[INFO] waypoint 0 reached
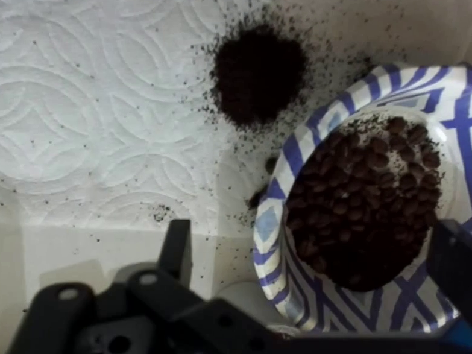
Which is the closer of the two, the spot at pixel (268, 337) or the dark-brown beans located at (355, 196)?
the spot at pixel (268, 337)
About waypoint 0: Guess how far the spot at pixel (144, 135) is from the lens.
20.1cm
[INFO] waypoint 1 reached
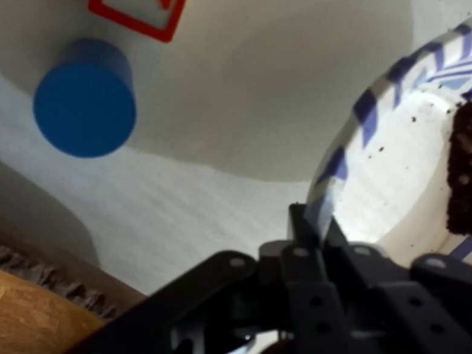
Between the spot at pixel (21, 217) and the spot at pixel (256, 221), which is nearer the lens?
the spot at pixel (21, 217)
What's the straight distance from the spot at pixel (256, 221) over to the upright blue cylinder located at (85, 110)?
12.4cm
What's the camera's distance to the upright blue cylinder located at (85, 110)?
13.5cm
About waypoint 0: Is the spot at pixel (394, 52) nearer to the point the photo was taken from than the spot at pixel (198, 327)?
no
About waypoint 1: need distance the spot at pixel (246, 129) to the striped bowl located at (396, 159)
8.4cm
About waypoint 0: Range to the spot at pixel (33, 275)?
21.5cm
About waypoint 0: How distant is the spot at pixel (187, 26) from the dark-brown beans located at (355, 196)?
11.9cm
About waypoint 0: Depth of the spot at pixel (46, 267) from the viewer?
21.5cm
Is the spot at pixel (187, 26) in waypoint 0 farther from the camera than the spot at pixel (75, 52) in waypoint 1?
yes
